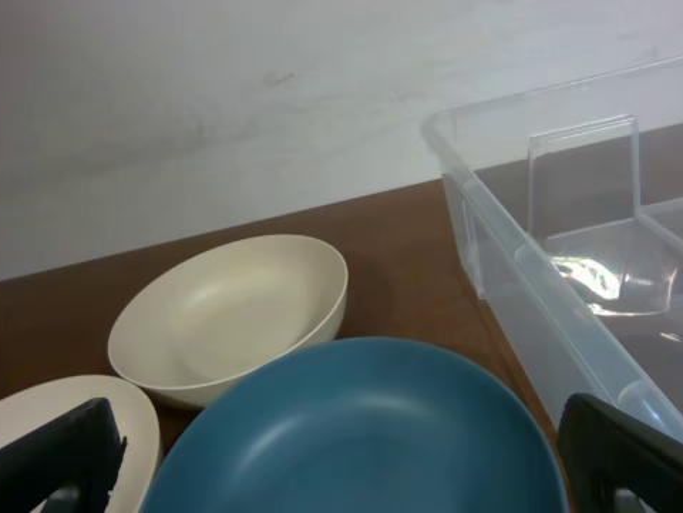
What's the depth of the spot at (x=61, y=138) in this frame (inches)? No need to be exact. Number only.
22
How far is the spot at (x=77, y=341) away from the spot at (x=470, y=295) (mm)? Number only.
392
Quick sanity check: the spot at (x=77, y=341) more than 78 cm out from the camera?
no
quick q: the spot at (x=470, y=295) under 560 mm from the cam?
yes
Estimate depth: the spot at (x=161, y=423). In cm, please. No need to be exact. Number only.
34
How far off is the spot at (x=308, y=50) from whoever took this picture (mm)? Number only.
536
